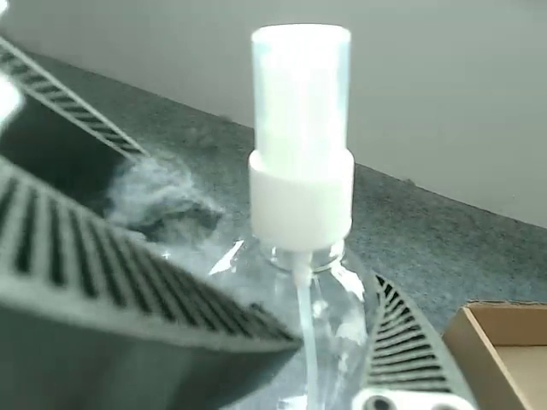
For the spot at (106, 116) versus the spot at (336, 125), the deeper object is the spot at (106, 116).
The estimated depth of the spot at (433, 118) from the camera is 41.6 centimetres.
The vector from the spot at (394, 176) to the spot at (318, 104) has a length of 41.9 centimetres.
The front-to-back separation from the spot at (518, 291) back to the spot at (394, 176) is 13.2 centimetres.
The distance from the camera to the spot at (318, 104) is 6.6 centimetres.
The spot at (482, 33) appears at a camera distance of 36.4 centimetres.
